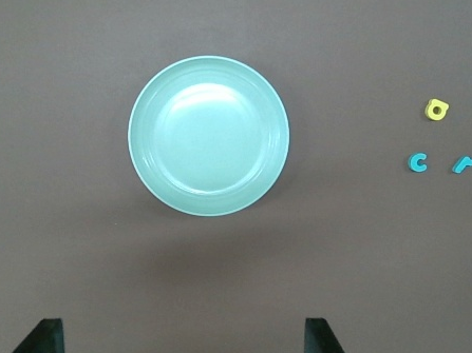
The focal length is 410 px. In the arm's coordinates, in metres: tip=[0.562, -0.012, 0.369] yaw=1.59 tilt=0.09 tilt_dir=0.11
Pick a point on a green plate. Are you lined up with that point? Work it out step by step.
Green plate: pixel (209, 134)
Going straight down, the gripper lands at: (200, 170)
Gap right in the picture ≈ 0.012 m
Gap up in the picture ≈ 0.046 m
Picture right, in the arm's axes = (cos(yaw), sin(yaw)) = (cos(1.59), sin(1.59)) = (-0.019, 1.000)
Picture up, in the arm's axes = (-sin(yaw), cos(yaw)) = (-1.000, -0.019)
Move = gap right × picture right + gap up × picture up = 0.012 × (-0.019, 1.000) + 0.046 × (-1.000, -0.019) = (-0.046, 0.011) m
Target = tip + move = (0.562, -0.012) + (-0.046, 0.011) = (0.516, -0.001) m
Distance to move = √((-0.046)² + 0.011²) = 0.047 m
Lined up (within 0.02 m)? 0.047 ≥ 0.02, so no
